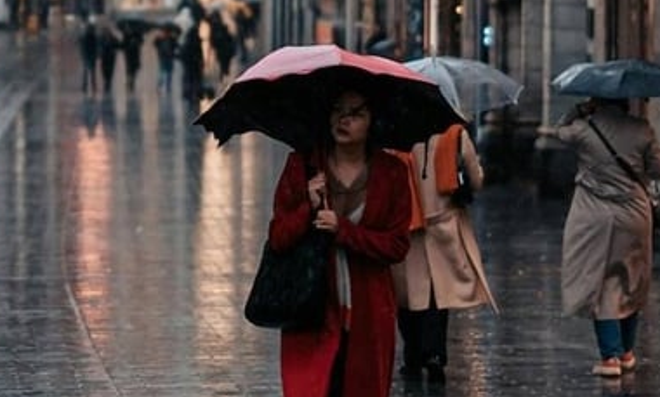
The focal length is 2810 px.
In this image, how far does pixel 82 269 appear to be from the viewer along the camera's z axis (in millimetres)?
22628

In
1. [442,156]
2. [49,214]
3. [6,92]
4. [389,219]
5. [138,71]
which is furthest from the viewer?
[138,71]

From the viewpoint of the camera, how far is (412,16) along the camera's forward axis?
1556 inches

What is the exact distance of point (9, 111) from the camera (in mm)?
50556

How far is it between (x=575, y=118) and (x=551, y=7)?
16392mm

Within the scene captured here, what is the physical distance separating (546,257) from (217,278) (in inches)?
128

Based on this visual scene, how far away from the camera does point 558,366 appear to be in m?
16.5

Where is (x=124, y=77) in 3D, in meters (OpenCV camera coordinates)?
(-5.02, -2.96, 68.53)

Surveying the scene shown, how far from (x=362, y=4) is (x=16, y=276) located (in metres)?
35.5

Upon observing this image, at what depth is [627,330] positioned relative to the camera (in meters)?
16.0

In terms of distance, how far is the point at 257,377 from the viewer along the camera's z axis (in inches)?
629

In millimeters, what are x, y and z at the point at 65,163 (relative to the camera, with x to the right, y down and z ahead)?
(-3404, -446, 36141)

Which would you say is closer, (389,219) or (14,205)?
(389,219)

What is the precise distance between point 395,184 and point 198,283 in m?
10.9

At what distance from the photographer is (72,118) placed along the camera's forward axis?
48133 millimetres

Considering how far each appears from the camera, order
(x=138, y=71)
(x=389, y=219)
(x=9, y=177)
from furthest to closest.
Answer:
(x=138, y=71)
(x=9, y=177)
(x=389, y=219)

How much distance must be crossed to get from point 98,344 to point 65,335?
579mm

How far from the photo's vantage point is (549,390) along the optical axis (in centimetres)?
1541

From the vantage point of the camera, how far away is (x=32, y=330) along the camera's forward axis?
60.5 feet

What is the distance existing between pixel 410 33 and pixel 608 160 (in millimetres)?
22893

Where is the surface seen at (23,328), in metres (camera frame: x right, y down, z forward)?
(-2.02, 0.86, 18.55)

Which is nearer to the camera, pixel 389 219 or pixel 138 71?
pixel 389 219

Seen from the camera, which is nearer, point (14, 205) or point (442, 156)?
point (442, 156)
